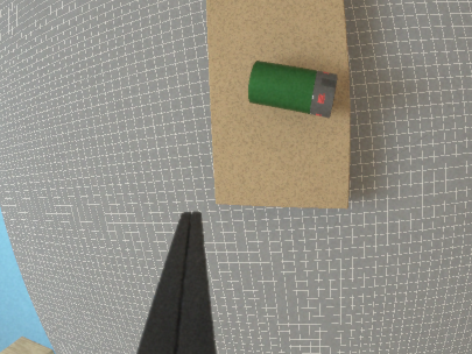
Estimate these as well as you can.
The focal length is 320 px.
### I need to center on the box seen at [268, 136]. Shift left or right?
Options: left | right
right

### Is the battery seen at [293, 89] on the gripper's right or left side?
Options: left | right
right

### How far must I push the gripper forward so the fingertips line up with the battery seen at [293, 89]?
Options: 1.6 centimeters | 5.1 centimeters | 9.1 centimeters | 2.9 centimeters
9.1 centimeters

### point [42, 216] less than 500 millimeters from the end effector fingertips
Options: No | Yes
Yes

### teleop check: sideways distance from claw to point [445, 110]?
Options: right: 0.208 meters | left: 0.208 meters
right: 0.208 meters

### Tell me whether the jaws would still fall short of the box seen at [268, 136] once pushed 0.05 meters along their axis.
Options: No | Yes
Yes

